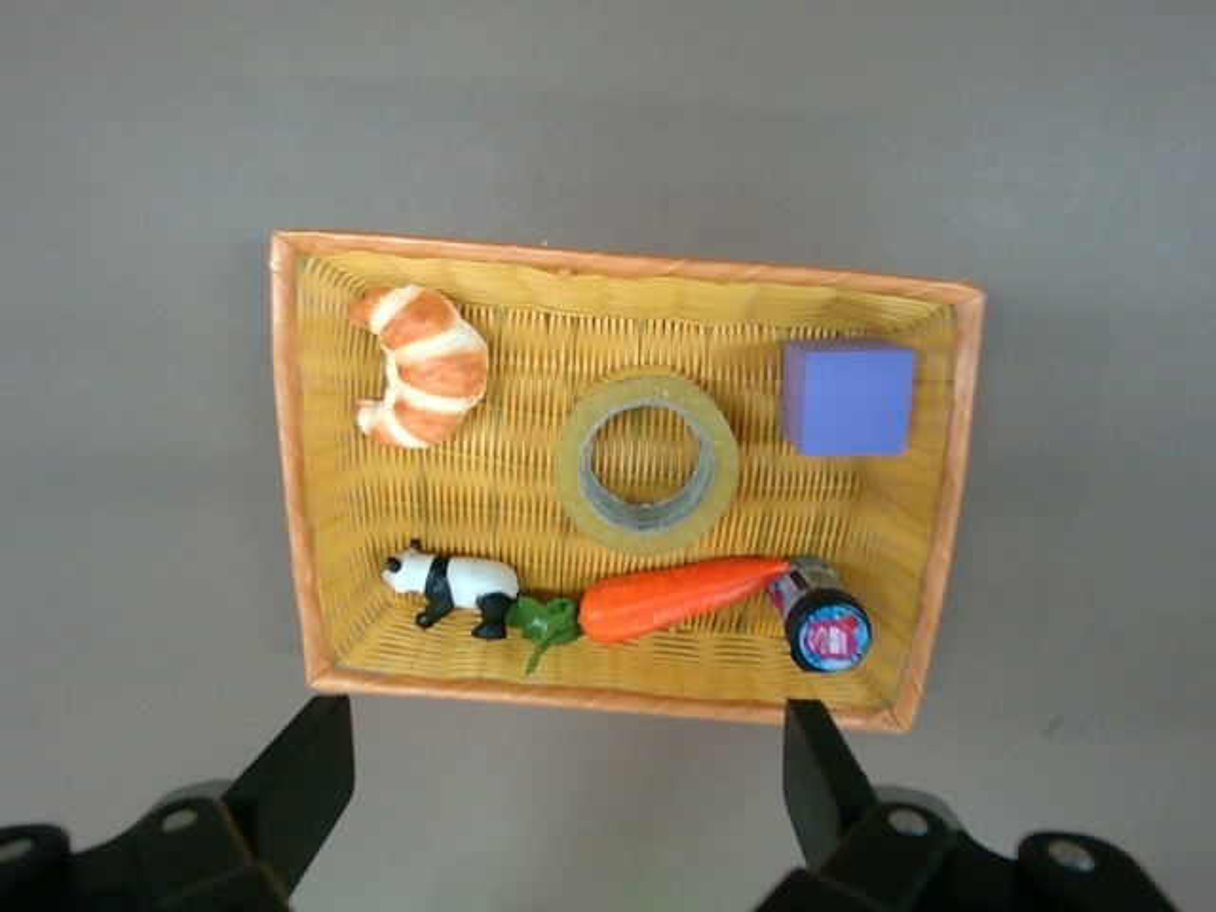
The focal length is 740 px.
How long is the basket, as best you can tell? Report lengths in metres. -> 0.399 meters
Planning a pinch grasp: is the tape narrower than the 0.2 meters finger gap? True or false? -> true
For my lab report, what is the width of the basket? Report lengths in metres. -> 0.276 meters
